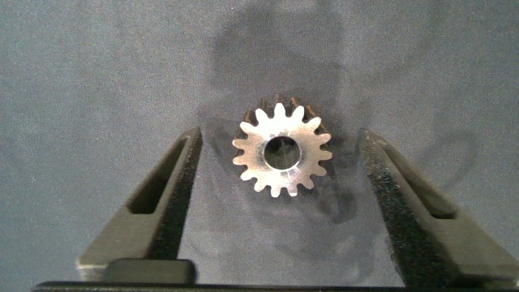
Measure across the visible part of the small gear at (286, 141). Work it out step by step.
Actual span ≈ 3.8 cm
Opposite edges: (254, 177), (314, 113)
Span in pixels = √((314 - 254)² + (177 - 113)²) = 88 px
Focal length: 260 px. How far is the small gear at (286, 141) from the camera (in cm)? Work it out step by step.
Distance from the camera = focal length × actual span / span in pixels = 260 × 3.8 / 88 = 11.2 cm
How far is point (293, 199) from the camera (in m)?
0.15
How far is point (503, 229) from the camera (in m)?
0.15
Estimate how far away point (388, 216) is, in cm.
9.3
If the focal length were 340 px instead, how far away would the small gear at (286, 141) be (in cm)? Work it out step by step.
Distance from the camera = focal length × actual span / span in pixels = 340 × 3.8 / 88 = 14.7 cm
